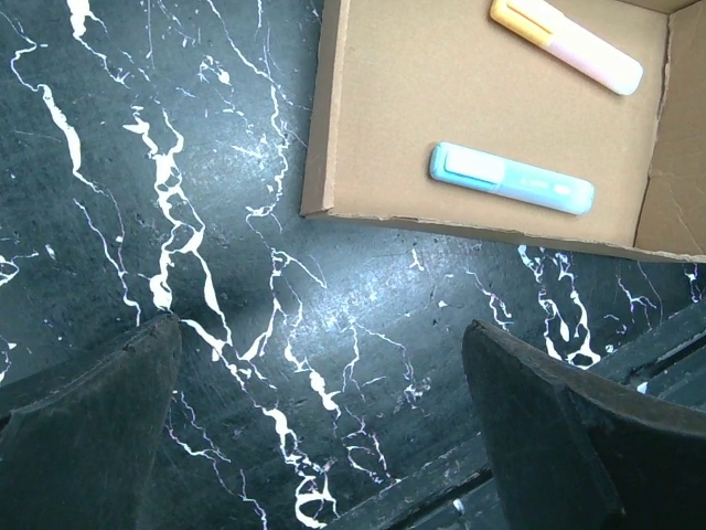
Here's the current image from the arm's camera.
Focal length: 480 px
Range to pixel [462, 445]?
33.5 cm
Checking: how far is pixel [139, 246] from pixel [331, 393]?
14.8 cm
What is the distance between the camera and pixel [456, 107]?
31.6 cm
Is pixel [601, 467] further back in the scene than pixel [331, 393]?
nope
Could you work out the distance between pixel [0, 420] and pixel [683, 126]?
41.0 cm
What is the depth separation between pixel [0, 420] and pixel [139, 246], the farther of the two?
20.2 cm
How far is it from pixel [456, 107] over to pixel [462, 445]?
23.0 cm
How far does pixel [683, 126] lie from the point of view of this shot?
34.1 cm
